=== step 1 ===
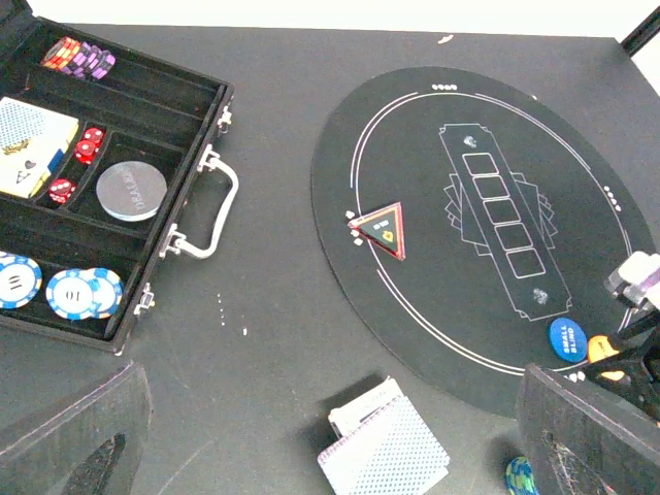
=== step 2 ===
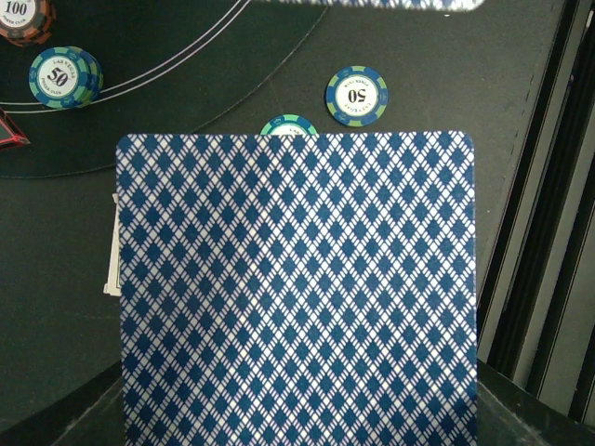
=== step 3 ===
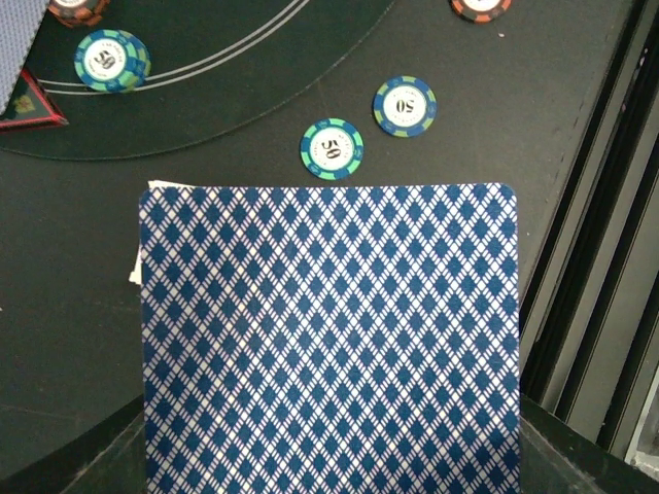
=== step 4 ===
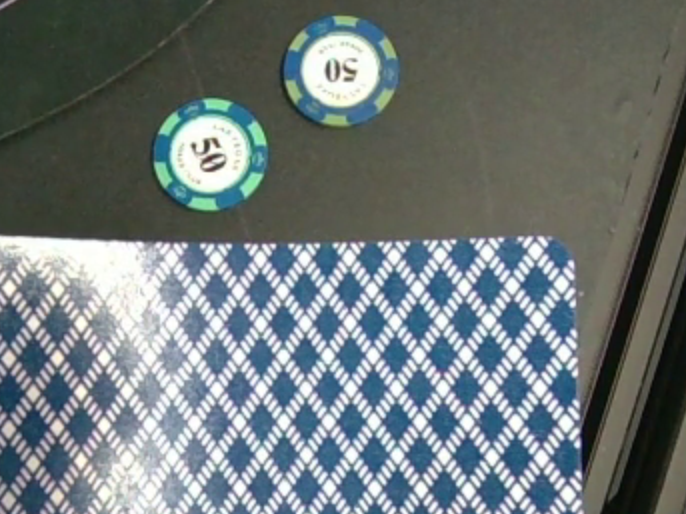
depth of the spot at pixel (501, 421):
7.1 cm
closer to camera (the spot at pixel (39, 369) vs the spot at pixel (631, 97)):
The spot at pixel (39, 369)
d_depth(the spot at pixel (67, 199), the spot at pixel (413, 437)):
20.0 cm
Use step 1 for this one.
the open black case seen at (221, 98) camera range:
42.1 cm
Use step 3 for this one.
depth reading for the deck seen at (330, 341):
6.4 cm
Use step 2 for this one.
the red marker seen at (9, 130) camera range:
24.0 cm
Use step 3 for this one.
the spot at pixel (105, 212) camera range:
26.4 cm
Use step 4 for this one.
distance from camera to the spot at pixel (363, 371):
6.9 cm
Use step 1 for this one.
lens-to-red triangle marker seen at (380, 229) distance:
44.0 cm
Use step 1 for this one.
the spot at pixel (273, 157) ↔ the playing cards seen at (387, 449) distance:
31.2 cm
